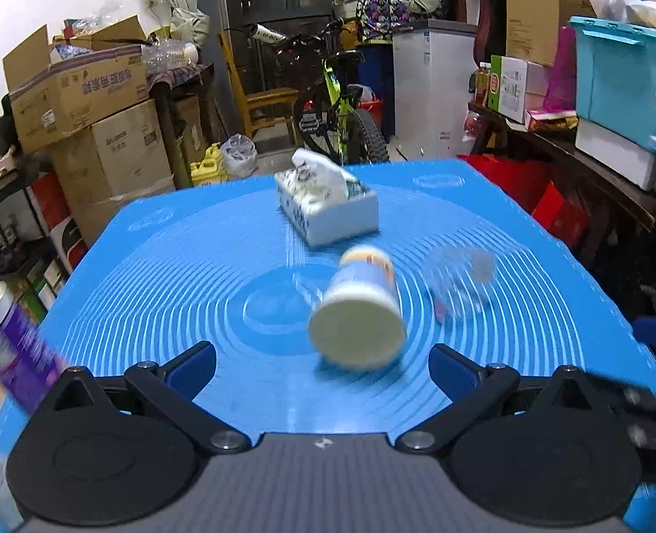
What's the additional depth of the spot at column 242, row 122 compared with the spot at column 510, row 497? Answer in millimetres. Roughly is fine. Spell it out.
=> one thousand seven hundred eighty-four millimetres
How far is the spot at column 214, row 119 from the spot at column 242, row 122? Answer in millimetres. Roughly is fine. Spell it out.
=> one hundred seventy-six millimetres
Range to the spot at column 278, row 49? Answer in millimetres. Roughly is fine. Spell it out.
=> one thousand one hundred twenty-eight millimetres
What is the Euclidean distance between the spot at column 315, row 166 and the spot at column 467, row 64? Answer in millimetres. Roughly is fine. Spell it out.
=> one thousand two hundred thirty millimetres
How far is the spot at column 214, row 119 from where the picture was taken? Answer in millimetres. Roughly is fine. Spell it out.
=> one thousand seven hundred forty-five millimetres
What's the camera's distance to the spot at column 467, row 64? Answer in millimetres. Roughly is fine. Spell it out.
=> one thousand one hundred thirteen millimetres
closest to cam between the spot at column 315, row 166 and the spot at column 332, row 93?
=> the spot at column 315, row 166
